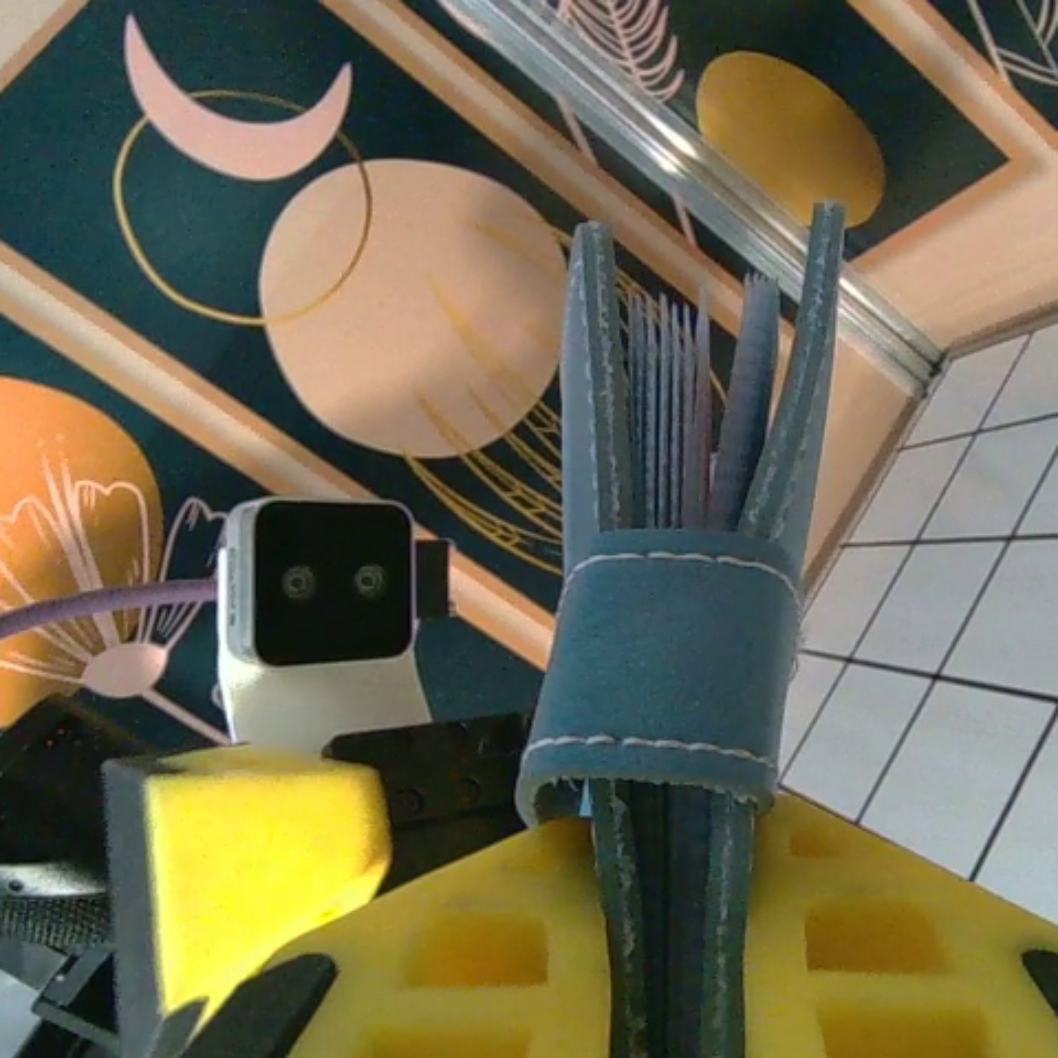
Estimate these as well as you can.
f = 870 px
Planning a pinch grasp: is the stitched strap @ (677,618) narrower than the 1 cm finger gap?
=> no
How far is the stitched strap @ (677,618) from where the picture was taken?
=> 7.6 cm
